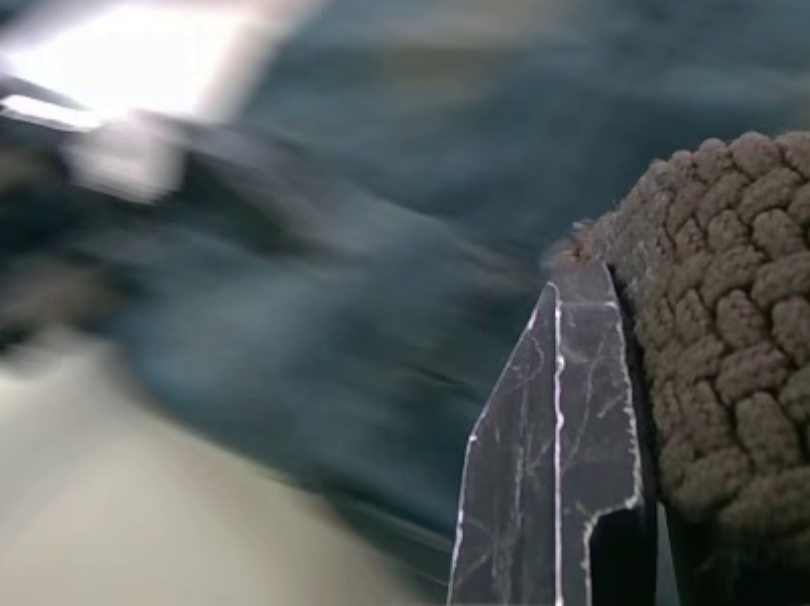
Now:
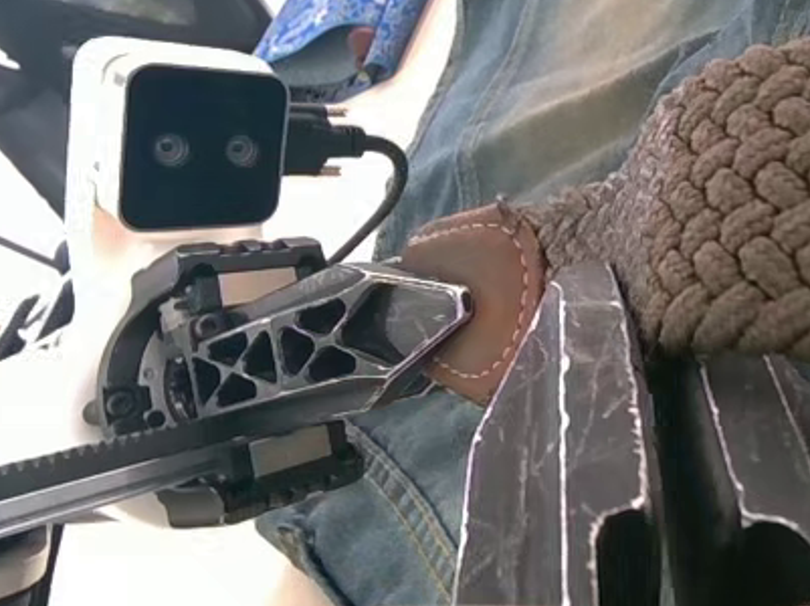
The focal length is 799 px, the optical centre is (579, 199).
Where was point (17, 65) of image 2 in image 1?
out of view
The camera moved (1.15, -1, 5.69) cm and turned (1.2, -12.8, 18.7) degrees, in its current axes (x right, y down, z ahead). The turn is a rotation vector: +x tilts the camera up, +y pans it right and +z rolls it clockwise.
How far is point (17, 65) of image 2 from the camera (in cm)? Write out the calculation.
Match in image 1: out of view, so can't triangulate
Estimated depth ≈ 111.9 cm
